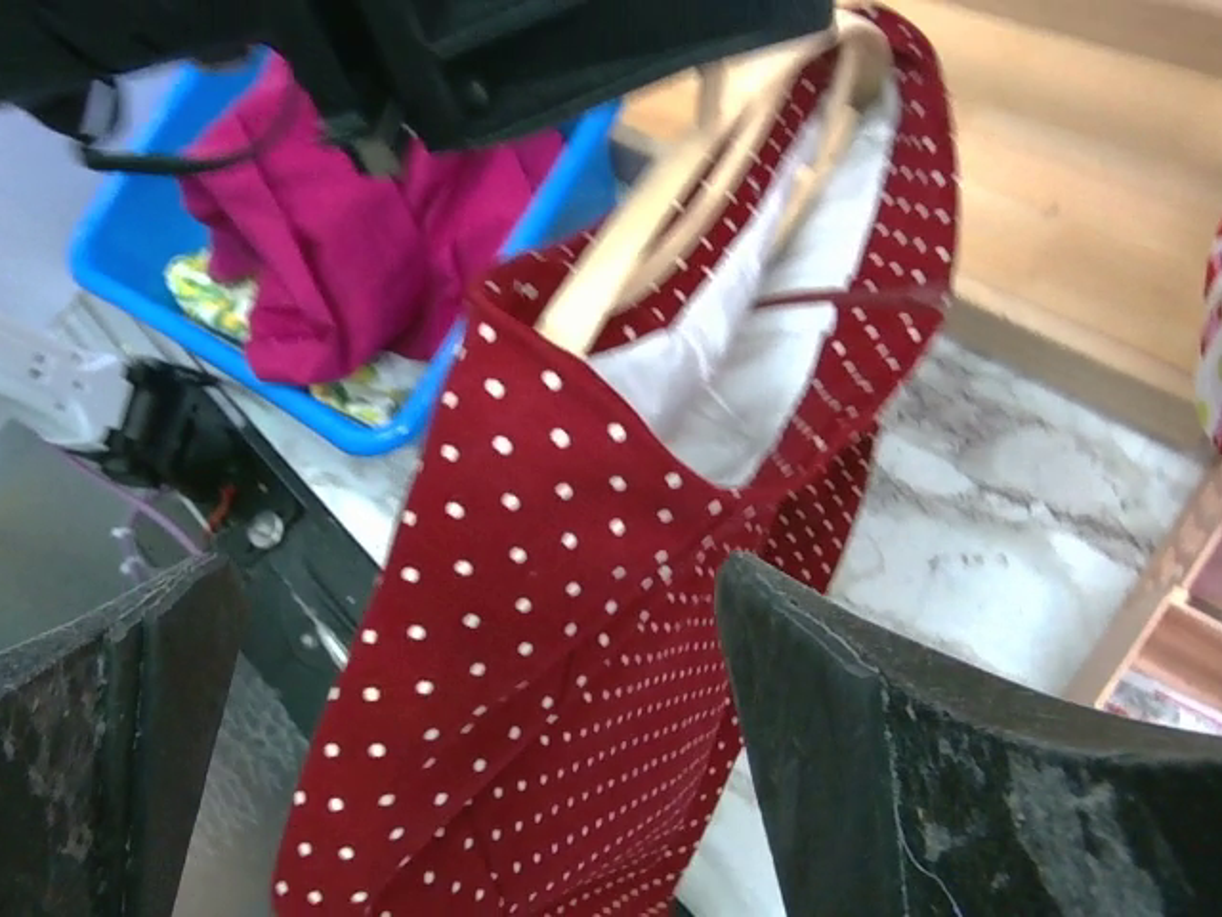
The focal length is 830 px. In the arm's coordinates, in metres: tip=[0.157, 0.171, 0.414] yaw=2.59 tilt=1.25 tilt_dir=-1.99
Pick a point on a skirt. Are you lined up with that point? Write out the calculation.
Skirt: pixel (531, 631)
Going straight down, the gripper lands at: (558, 613)
Gap right in the picture ~ -0.006 m
Gap up in the picture ~ -0.004 m
Picture right, in the arm's axes = (cos(yaw), sin(yaw)) = (cos(2.59), sin(2.59)) = (-0.852, 0.524)
Picture up, in the arm's axes = (-sin(yaw), cos(yaw)) = (-0.524, -0.852)
Move = gap right * picture right + gap up * picture up = -0.006 * (-0.852, 0.524) + (-0.004) * (-0.524, -0.852) = (0.007, 0.000) m
New position = tip + move = (0.157, 0.171) + (0.007, 0.000) = (0.164, 0.171) m
Length of the move = sqrt(0.007**2 + 0.000**2) = 0.007 m
Lined up (within 0.02 m)? 0.007 < 0.02, so yes
